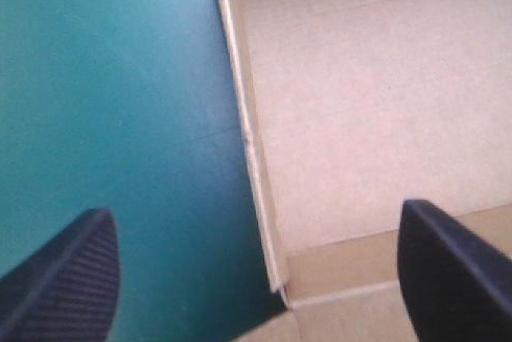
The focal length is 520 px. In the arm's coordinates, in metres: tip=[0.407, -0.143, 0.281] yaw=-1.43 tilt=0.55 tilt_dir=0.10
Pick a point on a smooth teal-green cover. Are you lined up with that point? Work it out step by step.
Smooth teal-green cover: pixel (78, 89)
Where the gripper would land: (247, 215)
Offset right in the picture ≈ -0.107 m
Offset up in the picture ≈ 0.084 m
Picture right, in the arm's axes = (cos(yaw), sin(yaw)) = (cos(-1.43), sin(-1.43)) = (0.140, -0.990)
Picture up, in the arm's axes = (-sin(yaw), cos(yaw)) = (0.990, 0.140)
Move = offset right × picture right + offset up × picture up = -0.107 × (0.140, -0.990) + 0.084 × (0.990, 0.140) = (0.068, 0.118) m
Target = tip + move = (0.407, -0.143) + (0.068, 0.118) = (0.475, -0.025) m
Length of the move = √(0.068² + 0.118²) = 0.136 m
Lined up (within 0.02 m)? 0.136 ≥ 0.02, so no
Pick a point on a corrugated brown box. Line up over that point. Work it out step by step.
Corrugated brown box: pixel (408, 37)
Where the gripper would land: (247, 215)
Offset right in the picture ≈ 0.108 m
Offset up in the picture ≈ 0.112 m
Picture right, in the arm's axes = (cos(yaw), sin(yaw)) = (cos(-1.43), sin(-1.43)) = (0.140, -0.990)
Picture up, in the arm's axes = (-sin(yaw), cos(yaw)) = (0.990, 0.140)
Move = offset right × picture right + offset up × picture up = 0.108 × (0.140, -0.990) + 0.112 × (0.990, 0.140) = (0.126, -0.091) m
Target = tip + move = (0.407, -0.143) + (0.126, -0.091) = (0.533, -0.234) m
Length of the move = √(0.126² + (-0.091)²) = 0.155 m
Lined up before moving (within 0.02 m)? 0.155 ≥ 0.02, so no
